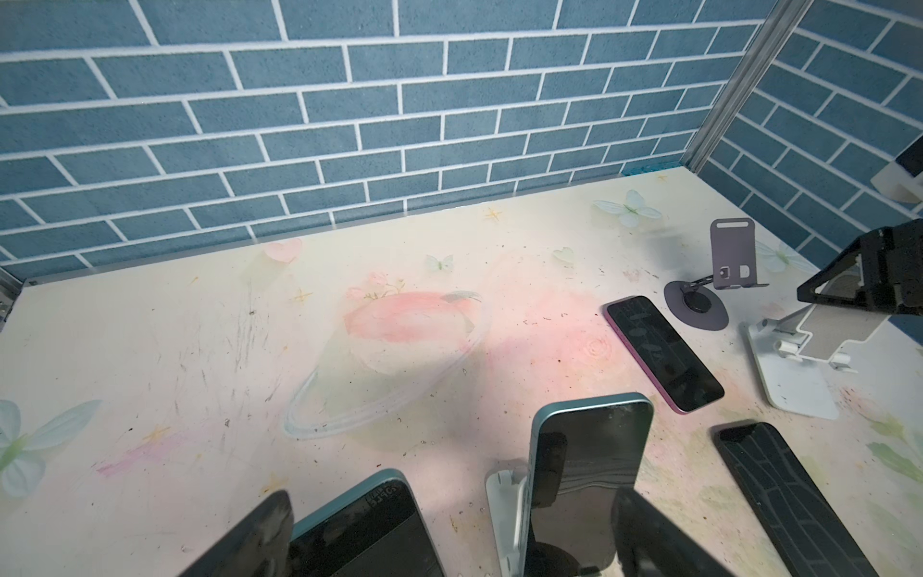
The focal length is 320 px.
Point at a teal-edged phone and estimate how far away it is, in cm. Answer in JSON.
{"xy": [588, 433], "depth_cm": 18.2}
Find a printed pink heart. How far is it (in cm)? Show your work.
Location: (283, 251)
Opposite edges: (267, 255), (301, 248)
Apparent span = sqrt((301 - 267)**2 + (255 - 248)**2) = 35 px
True span ~ 4.9 cm
Depth = focal length * true span / apparent span = 320 * 4.9 / 35 = 44.8 cm
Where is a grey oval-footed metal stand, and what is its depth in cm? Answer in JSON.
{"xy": [693, 303], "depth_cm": 45.4}
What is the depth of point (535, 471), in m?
0.188
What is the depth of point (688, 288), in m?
0.468
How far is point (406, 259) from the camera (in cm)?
48.6
